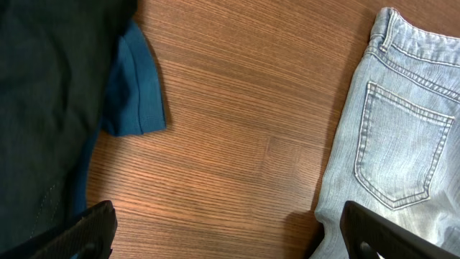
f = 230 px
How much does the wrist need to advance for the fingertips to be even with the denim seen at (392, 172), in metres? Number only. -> 0.160
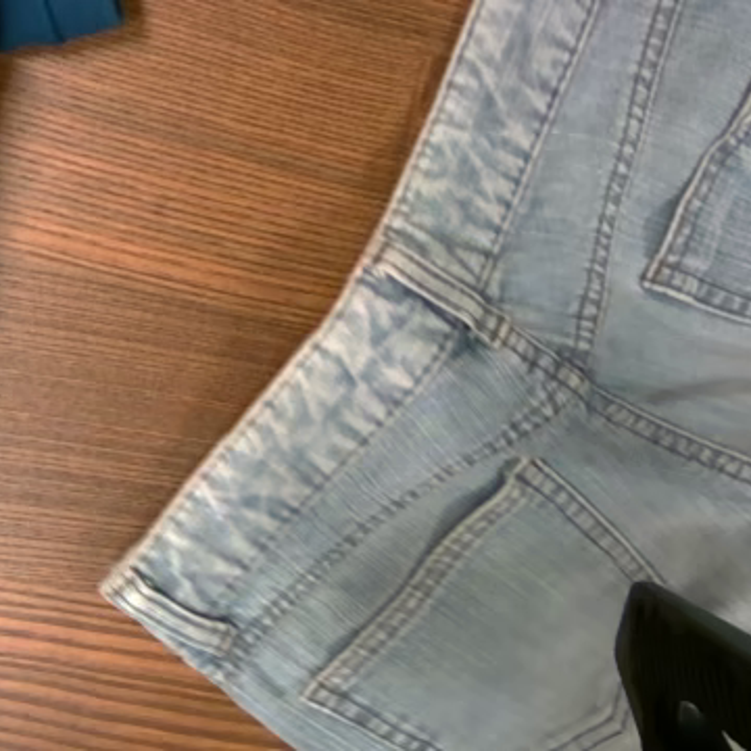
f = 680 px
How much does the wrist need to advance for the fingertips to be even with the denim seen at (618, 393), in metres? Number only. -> 0.166
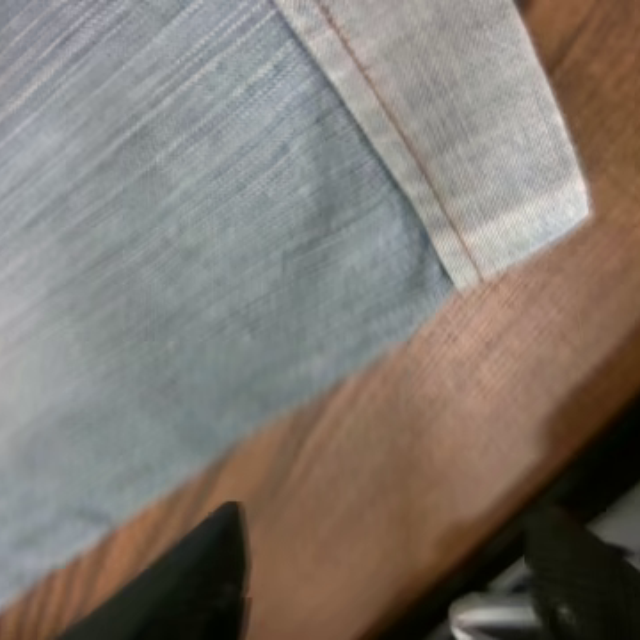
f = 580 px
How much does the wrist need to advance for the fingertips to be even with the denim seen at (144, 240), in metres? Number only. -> 0.048
